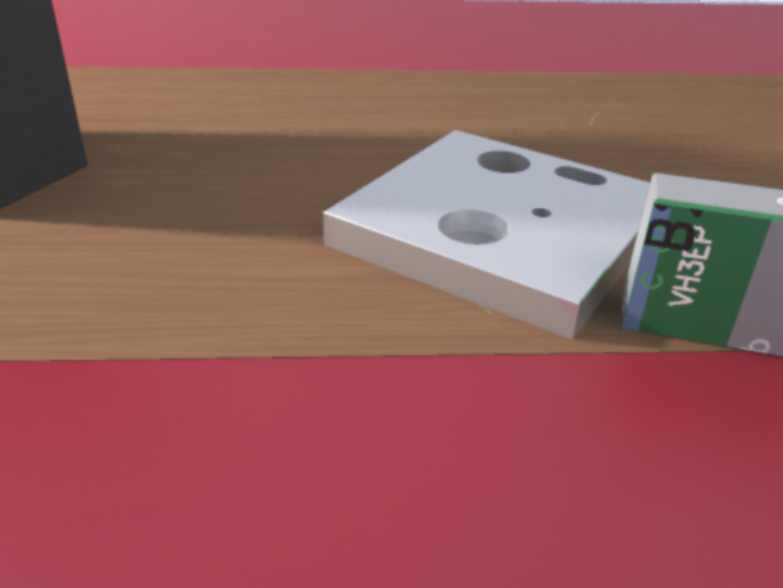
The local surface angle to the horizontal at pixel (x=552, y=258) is 0°.
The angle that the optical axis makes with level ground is 34°.
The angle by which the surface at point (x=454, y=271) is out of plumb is 0°.
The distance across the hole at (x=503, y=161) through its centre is 2.1 cm.
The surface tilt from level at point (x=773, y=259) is 90°.
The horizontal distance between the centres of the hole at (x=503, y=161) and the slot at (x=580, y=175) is 3.0 cm.
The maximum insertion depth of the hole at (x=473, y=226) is 0.9 cm.
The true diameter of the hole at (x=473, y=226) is 2.4 cm.
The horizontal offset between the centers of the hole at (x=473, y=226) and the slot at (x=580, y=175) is 6.2 cm.
